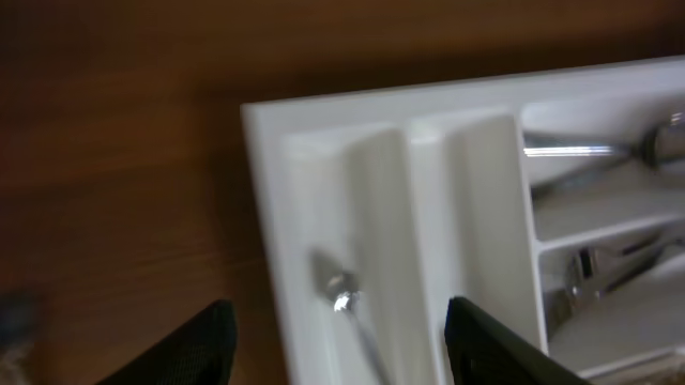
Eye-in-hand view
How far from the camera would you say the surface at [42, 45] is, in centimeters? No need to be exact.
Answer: Roughly 22 cm.
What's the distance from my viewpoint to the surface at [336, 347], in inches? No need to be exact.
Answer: Roughly 10 in.
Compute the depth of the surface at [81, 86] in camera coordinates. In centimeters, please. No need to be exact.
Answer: Roughly 22 cm.
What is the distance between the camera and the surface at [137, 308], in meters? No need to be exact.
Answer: Roughly 0.24 m.
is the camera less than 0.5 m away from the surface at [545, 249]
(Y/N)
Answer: Y.
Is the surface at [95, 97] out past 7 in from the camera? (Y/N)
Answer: Y.
